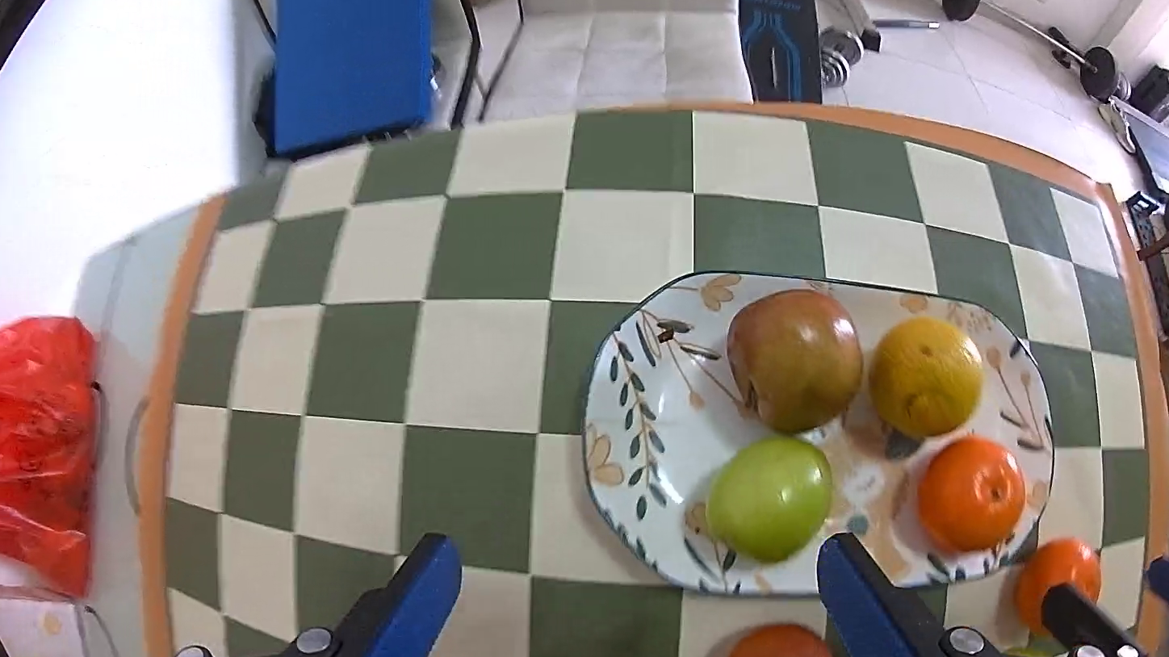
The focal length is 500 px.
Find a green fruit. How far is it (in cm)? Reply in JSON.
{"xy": [769, 500], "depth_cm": 19.5}
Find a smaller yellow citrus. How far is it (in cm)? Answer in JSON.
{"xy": [926, 370], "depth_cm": 19.8}
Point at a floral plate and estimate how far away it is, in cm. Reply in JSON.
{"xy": [666, 416], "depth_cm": 25.1}
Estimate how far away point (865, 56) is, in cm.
120.7
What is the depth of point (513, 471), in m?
0.256
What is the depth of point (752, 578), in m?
0.220
